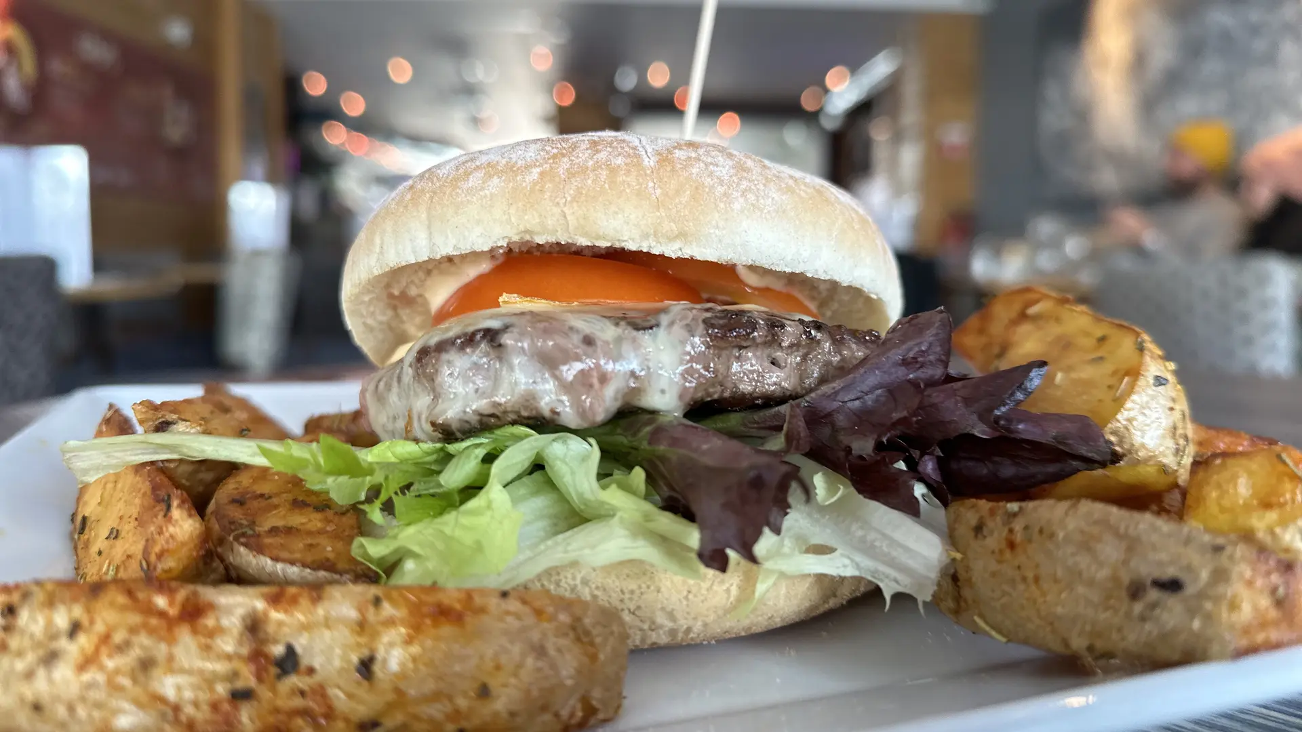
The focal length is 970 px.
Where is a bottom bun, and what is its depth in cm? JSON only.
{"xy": [696, 599], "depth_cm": 17.0}
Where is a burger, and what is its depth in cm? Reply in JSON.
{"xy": [658, 391], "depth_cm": 18.4}
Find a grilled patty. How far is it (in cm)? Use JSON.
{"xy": [601, 367], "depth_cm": 18.0}
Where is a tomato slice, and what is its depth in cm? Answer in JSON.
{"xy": [567, 282], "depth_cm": 21.5}
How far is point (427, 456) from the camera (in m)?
0.180
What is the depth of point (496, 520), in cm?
16.2
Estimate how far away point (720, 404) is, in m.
0.194
